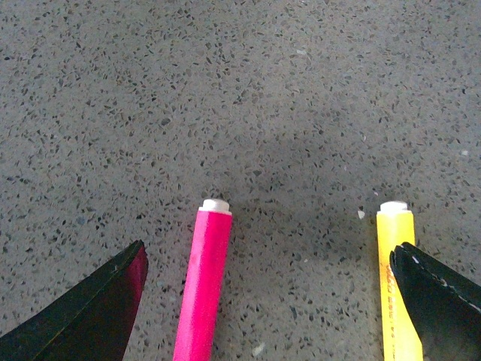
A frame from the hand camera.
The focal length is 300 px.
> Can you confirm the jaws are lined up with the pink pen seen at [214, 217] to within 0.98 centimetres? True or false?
False.
